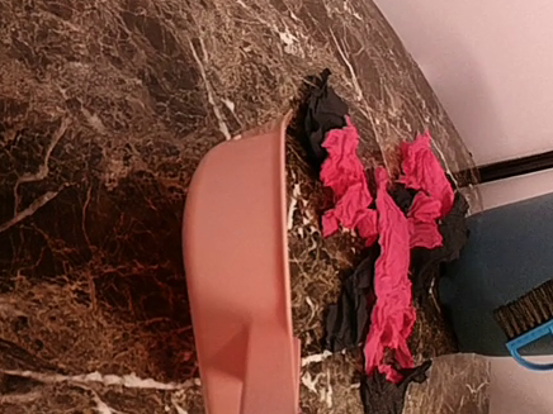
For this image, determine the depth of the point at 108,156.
In camera coordinates, the point at 108,156 has a depth of 19.0 centimeters.
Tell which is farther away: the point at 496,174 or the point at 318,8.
Seen from the camera, of the point at 496,174 and the point at 318,8 the further one is the point at 496,174.
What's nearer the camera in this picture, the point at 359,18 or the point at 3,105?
Of the two, the point at 359,18 and the point at 3,105, the one nearest the camera is the point at 3,105.
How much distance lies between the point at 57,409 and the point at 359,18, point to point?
The Euclidean distance from the point at 57,409 to the point at 359,18 measures 50.2 centimeters.
